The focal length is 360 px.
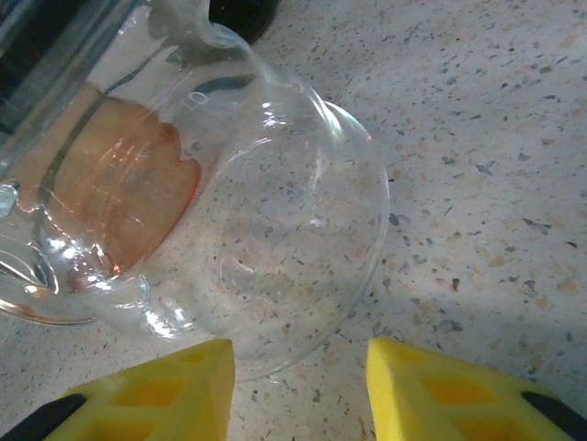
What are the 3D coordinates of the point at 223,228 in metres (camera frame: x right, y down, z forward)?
(-0.033, 0.002, 0.167)

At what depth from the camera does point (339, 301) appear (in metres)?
0.118

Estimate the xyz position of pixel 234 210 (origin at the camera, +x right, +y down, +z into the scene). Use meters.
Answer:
(-0.028, -0.006, 0.167)

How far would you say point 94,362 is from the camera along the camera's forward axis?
0.179 meters

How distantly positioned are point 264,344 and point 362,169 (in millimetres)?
74

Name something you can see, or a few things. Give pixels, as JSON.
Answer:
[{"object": "clear glass vessel", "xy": [276, 231]}]

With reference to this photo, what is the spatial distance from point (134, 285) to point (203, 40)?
0.140m

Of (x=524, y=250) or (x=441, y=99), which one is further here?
(x=441, y=99)

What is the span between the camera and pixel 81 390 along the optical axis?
0.066 metres

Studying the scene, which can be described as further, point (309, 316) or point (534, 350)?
point (309, 316)

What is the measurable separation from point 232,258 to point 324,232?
45 millimetres

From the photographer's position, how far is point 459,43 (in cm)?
13.8

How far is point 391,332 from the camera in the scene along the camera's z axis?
0.344 feet

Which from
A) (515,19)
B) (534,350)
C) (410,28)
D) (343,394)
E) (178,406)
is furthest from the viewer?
(410,28)

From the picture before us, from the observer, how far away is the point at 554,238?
9.2 centimetres

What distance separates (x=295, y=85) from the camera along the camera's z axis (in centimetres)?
17.8

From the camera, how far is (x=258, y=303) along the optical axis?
0.449 ft

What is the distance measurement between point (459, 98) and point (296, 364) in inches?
4.24
